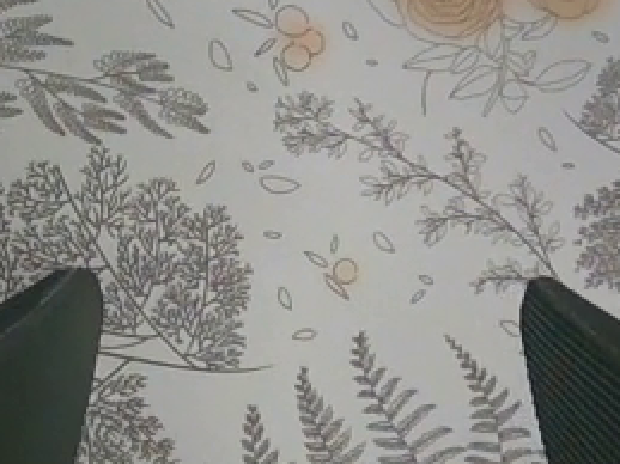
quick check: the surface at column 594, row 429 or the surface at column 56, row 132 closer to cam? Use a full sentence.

Of the surface at column 594, row 429 and the surface at column 56, row 132, the shallower in depth is the surface at column 594, row 429.

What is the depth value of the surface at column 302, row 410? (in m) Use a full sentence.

The surface at column 302, row 410 appears at a camera distance of 0.270 metres.

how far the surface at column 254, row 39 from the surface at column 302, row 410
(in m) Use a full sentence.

A straight line from the surface at column 254, row 39 to the surface at column 302, row 410 would be 0.105 metres long.

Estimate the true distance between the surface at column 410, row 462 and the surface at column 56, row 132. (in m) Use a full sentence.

The estimated distance from the surface at column 56, row 132 to the surface at column 410, row 462 is 0.141 metres.

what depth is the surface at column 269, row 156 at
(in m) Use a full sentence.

The distance from the camera to the surface at column 269, row 156 comes out to 0.259 metres.

